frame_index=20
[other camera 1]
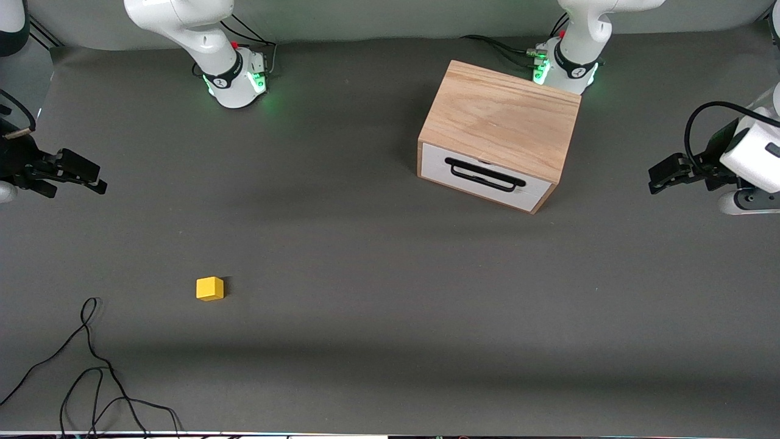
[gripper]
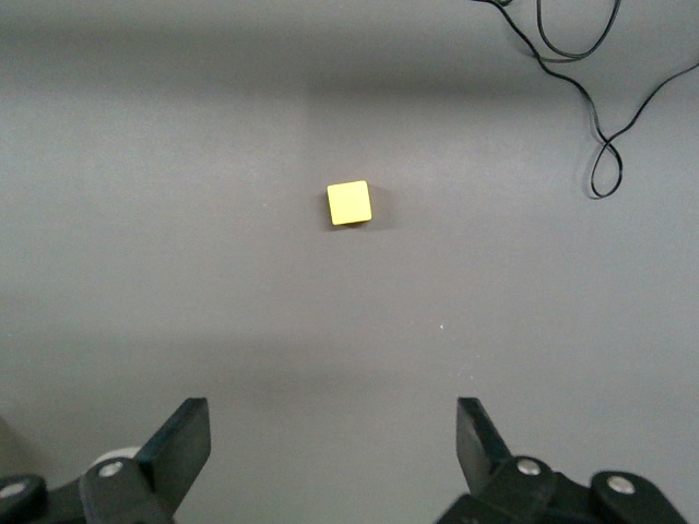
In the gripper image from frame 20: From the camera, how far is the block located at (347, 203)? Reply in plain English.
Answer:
Somewhere near 0.540 m.
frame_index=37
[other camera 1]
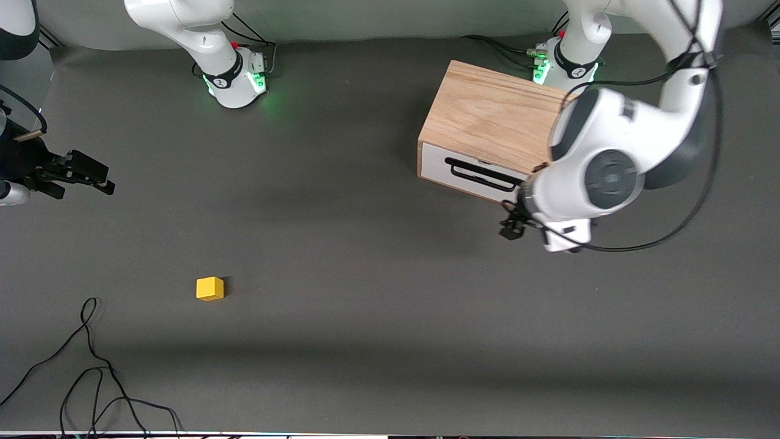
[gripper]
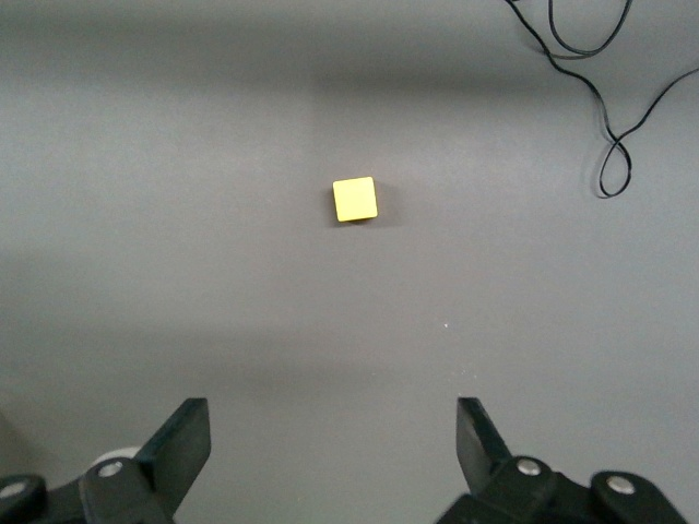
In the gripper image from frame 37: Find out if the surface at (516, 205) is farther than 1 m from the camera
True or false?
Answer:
False.
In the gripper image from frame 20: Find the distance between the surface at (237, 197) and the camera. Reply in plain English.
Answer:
It's roughly 0.591 m from the lens.
